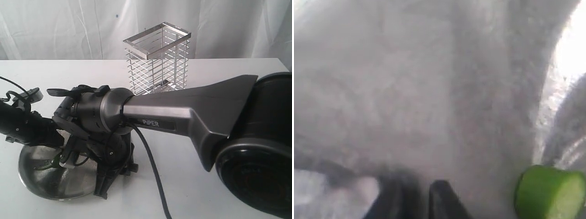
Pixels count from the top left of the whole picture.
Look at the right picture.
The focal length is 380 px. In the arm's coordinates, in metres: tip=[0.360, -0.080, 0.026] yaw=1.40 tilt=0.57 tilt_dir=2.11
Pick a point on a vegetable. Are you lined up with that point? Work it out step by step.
Vegetable: pixel (549, 199)
Going straight down, the gripper lands at: (413, 207)
Gap right in the image ~ 0.045 m
Gap up in the image ~ 0.001 m
Image right, in the arm's axes = (cos(yaw), sin(yaw)) = (cos(1.40), sin(1.40)) = (0.170, 0.985)
Image up, in the arm's axes = (-sin(yaw), cos(yaw)) = (-0.985, 0.170)
Move = gap right * image right + gap up * image up = 0.045 * (0.170, 0.985) + 0.001 * (-0.985, 0.170) = (0.007, 0.044) m
New position = tip + move = (0.360, -0.080) + (0.007, 0.044) = (0.367, -0.036) m
Distance to move = sqrt(0.007**2 + 0.044**2) = 0.045 m
Lined up (within 0.02 m)? 0.045 >= 0.02, so no
